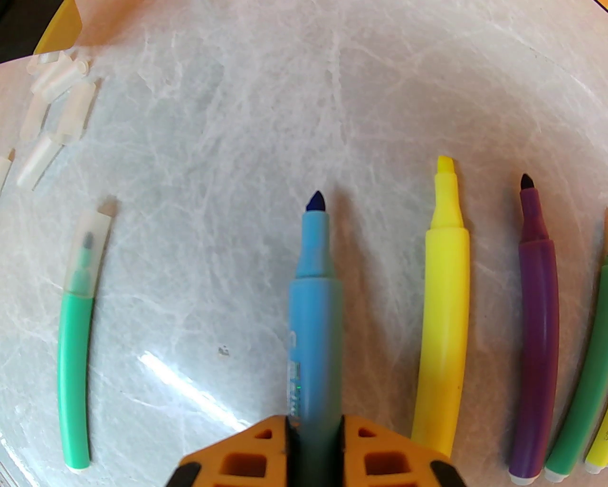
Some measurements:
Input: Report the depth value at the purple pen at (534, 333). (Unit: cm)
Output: 8.8 cm, roughly.
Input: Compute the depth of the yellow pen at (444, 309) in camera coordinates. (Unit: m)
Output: The camera is 0.090 m from the yellow pen at (444, 309).
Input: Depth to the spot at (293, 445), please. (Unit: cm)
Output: Looks like 7.8 cm.
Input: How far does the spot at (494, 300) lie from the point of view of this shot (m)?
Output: The depth is 0.100 m.
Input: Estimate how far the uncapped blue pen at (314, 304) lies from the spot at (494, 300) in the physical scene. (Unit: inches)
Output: Around 2.7 in.
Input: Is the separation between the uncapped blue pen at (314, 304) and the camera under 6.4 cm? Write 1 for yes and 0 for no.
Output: 0
